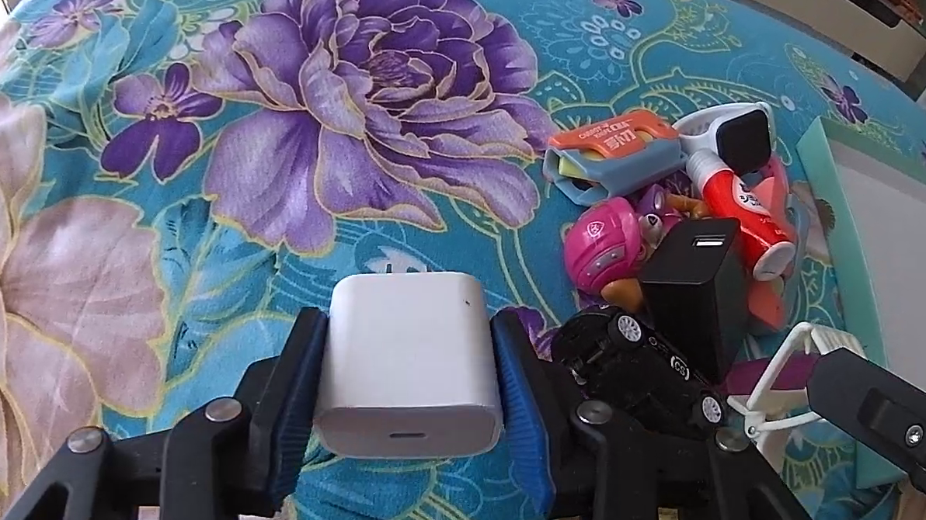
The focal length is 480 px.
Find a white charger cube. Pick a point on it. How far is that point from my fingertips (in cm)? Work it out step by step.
Where the fingertips would meet: pixel (402, 319), depth ≈ 13.1 cm
White charger cube: pixel (409, 381), depth ≈ 9.7 cm
Forward = object depth - fingertip depth = 9.7 - 13.1 = -3.4 cm
Right of the fingertips ≈ 0.2 cm
Down from the fingertips ≈ 0.5 cm
Distance = sqrt(forward^2 + right^2 + down^2) = sqrt((-3.4)^2 + 0.2^2 + 0.5^2) = 3.4 cm
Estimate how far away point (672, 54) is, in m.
0.28
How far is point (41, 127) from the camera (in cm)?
19.4
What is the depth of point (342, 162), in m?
0.21
